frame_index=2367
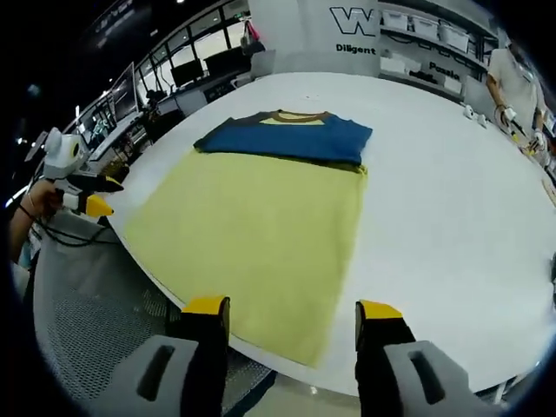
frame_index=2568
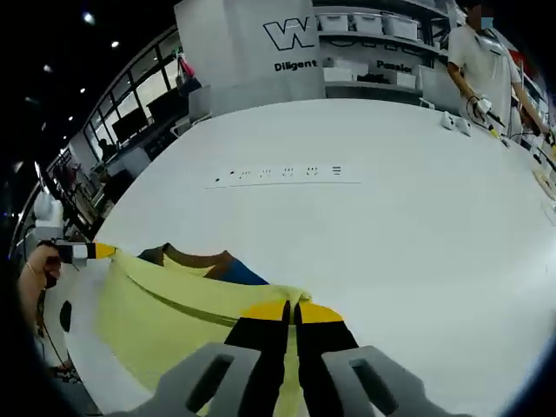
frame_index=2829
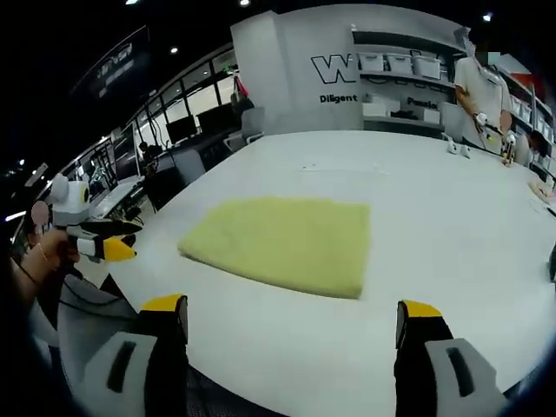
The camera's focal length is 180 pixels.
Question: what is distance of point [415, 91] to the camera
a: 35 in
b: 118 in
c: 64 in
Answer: c: 64 in

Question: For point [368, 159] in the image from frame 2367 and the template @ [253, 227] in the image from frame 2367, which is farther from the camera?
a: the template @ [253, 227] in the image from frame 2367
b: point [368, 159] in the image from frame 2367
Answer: b: point [368, 159] in the image from frame 2367

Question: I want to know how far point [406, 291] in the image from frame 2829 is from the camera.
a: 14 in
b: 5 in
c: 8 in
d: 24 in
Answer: c: 8 in

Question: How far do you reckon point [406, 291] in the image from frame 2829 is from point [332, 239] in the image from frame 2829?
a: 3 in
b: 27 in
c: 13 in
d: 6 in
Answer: d: 6 in

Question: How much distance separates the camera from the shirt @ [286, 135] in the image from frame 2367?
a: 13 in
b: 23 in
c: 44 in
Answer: a: 13 in

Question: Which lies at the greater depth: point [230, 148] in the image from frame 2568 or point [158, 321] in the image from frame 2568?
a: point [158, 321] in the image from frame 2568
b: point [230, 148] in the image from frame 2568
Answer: b: point [230, 148] in the image from frame 2568

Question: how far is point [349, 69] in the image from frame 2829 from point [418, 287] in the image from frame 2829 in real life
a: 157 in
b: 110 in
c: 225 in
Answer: b: 110 in

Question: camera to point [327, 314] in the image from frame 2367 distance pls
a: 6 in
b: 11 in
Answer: a: 6 in

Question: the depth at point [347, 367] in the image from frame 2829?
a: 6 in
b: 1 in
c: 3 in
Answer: a: 6 in

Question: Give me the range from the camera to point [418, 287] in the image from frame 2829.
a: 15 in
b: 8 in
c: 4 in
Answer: b: 8 in

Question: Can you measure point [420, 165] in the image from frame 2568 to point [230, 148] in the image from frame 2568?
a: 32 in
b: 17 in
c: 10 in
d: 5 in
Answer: b: 17 in

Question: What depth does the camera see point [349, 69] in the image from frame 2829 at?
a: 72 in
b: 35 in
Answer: a: 72 in

